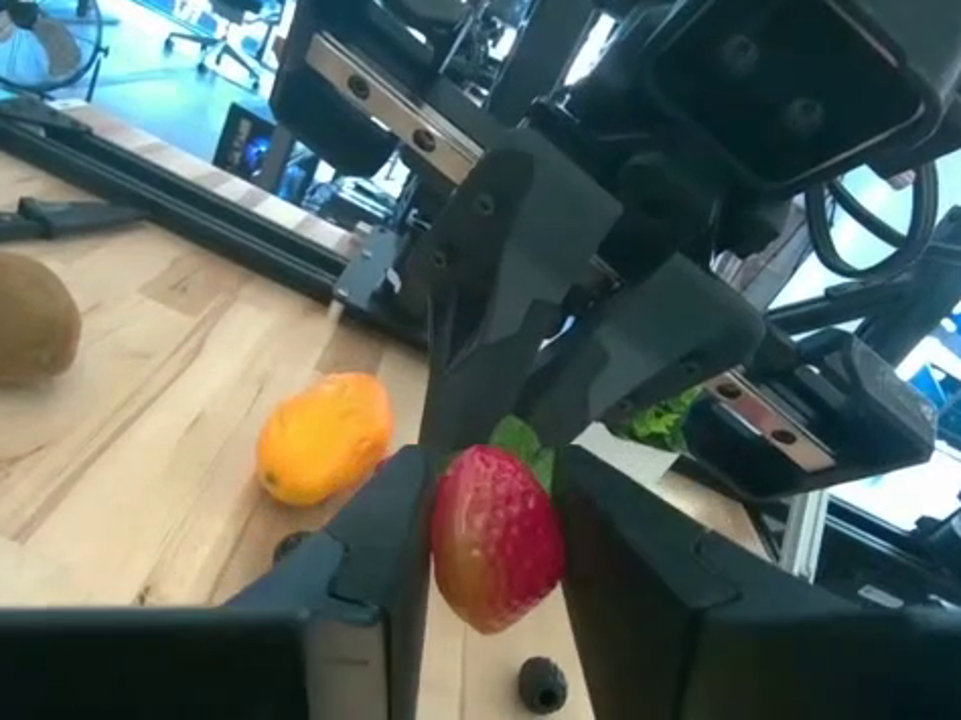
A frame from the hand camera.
<question>In this photo, which edge of the red strawberry located at 497,536 faces toward the fruit located at 325,437: left or right?</question>
<answer>left</answer>
<question>If this photo were rotated 90 degrees counterclockwise, would the red strawberry located at 497,536 be below or above the fruit located at 325,437?</question>
<answer>above</answer>
<question>Leaving out the nearer of the fruit located at 325,437 and the red strawberry located at 497,536 to the camera, is the red strawberry located at 497,536 the one left?</question>
<answer>no</answer>
<question>If a fog effect that thickens with distance were added to this image, which of the fruit located at 325,437 or the red strawberry located at 497,536 would look more washed out?</question>
<answer>the fruit</answer>
